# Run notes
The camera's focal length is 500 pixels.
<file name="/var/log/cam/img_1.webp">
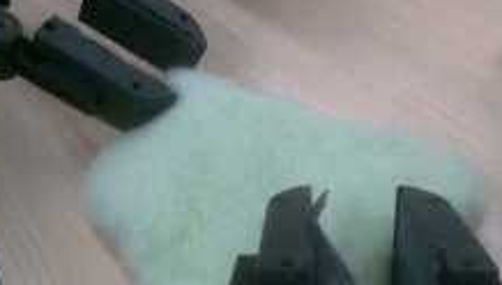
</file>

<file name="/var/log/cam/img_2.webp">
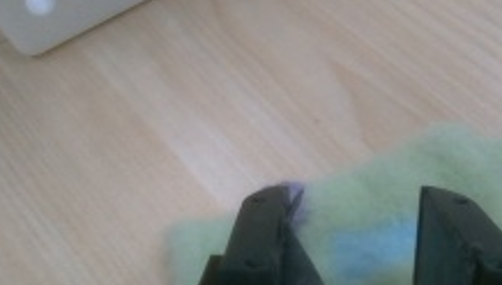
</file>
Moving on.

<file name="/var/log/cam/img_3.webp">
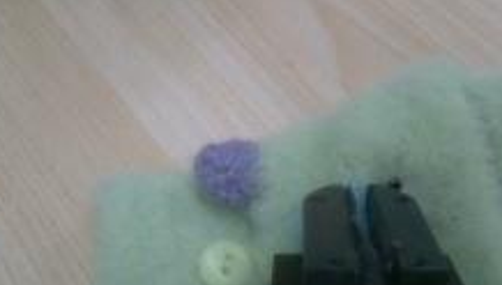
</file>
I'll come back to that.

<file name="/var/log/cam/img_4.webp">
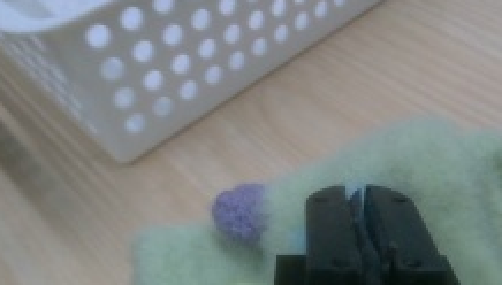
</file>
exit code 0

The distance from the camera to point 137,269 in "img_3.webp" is 122 millimetres.
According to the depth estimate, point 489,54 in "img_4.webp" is 271 millimetres from the camera.
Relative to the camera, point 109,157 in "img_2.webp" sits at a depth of 174 millimetres.
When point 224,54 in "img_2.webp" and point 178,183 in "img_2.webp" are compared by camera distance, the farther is point 224,54 in "img_2.webp".
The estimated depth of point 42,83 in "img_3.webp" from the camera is 157 millimetres.
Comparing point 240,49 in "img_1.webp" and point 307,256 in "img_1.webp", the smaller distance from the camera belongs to point 307,256 in "img_1.webp".
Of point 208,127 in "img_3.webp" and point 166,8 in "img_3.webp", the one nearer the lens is point 208,127 in "img_3.webp".
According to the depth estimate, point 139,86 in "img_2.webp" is 191 millimetres from the camera.
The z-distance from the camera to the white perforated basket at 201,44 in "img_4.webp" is 237 millimetres.
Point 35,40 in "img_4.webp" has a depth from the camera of 198 millimetres.
